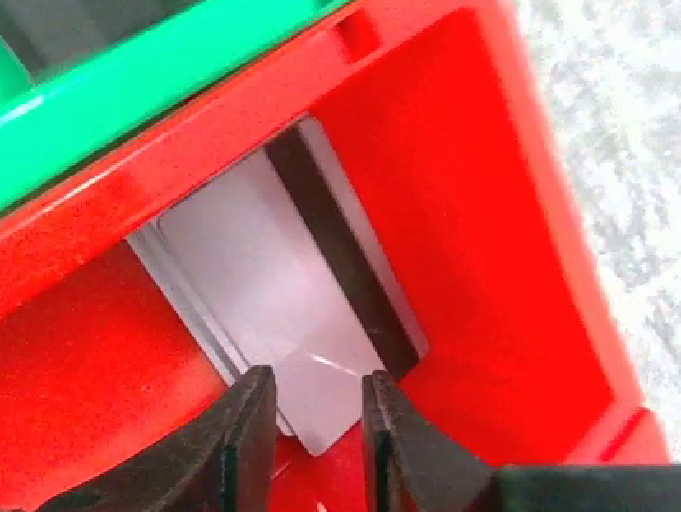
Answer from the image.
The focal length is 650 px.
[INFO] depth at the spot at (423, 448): 9.2 cm
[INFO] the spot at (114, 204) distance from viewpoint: 8.9 cm
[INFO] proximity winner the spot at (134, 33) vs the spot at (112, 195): The spot at (112, 195)
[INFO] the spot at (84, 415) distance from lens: 16.3 cm
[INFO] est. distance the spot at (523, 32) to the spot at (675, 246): 13.3 cm
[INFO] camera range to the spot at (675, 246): 30.1 cm
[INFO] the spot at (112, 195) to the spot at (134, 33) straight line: 7.6 cm
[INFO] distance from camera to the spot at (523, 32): 23.9 cm
